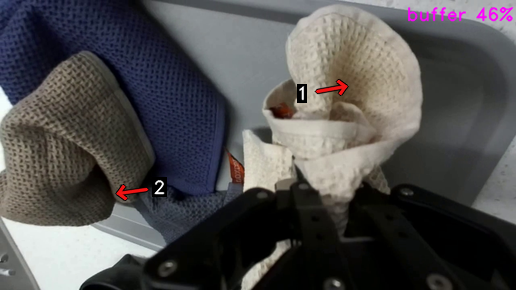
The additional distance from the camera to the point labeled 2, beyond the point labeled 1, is 132 mm.
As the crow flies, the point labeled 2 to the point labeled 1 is 238 mm.
